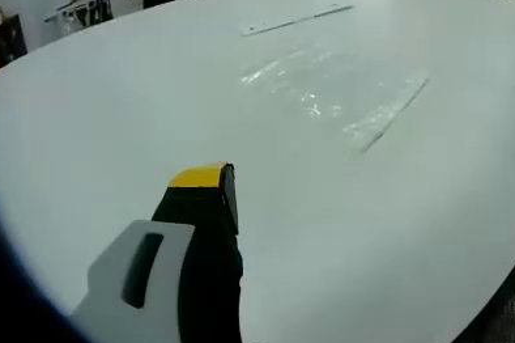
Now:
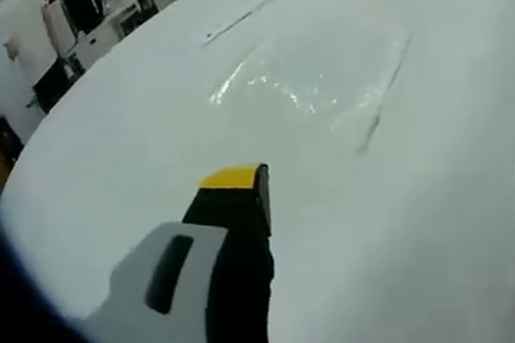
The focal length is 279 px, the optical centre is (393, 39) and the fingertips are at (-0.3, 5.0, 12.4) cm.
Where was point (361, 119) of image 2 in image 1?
[367, 133]
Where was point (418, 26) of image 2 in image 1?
[437, 74]
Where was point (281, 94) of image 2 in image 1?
[304, 96]
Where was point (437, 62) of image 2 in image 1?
[444, 105]
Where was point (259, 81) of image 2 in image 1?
[288, 80]
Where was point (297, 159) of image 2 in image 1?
[301, 152]
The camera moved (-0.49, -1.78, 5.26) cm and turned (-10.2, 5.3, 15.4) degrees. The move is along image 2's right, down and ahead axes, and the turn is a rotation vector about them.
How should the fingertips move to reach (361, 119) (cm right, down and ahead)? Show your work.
Match in image 1: (367, 133)
Lens distortion: small
With the camera's turn undone = (367, 133) rotated by (10.2, -5.3, -15.4) degrees = (361, 88)
Shift in y = 88 - 119 = -31 px
Pixels from centre = 88 - 39 = 49 px
Depth = (focal length * move down - pixels from centre * move ahead) / shift = (279 * (-1.78) - 49 * 5.26) / (-31) = (-496.62 - 257.74) / (-31) = -754.36 / (-31) = 24.3 cm
Right of the camera: about -2.9 cm
Down from the camera: about 7.3 cm
From the fingertips = (right, down, depth) - fingertips = (-2.9, 7.3, 24.3) - (-0.3, 5.0, 12.4) = (-2.6, 2.3, 11.9) cm
Would closing now pinch that exact spot? no
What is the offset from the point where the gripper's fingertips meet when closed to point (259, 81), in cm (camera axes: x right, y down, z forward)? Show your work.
Match in image 1: (288, 80)
Lens distortion: noticeable, but triangulation still works here
With the camera's turn undone = (288, 80) rotated by (10.2, -5.3, -15.4) degrees = (269, 62)
Shift in y = 62 - 81 = -19 px
Pixels from centre = 62 - 39 = 23 px
Depth = (focal length * move down - pixels from centre * move ahead) / shift = (279 * (-1.78) - 23 * 5.26) / (-19) = (-496.62 - 120.98) / (-19) = -617.6 / (-19) = 32.5 cm
Right of the camera: about -17.2 cm
Down from the camera: about 5.4 cm
From the fingertips = (right, down, depth) - fingertips = (-17.2, 5.4, 32.5) - (-0.3, 5.0, 12.4) = (-16.9, 0.4, 20.1) cm
Would closing now pinch that exact spot? no
